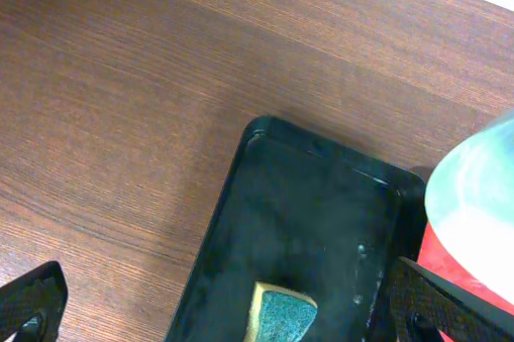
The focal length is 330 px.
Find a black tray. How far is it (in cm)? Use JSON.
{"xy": [319, 217], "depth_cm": 33.0}
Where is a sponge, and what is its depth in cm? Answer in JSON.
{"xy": [283, 312], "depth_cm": 28.2}
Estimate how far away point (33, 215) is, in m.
0.30
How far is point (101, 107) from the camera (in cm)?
33.1
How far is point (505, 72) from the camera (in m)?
0.39
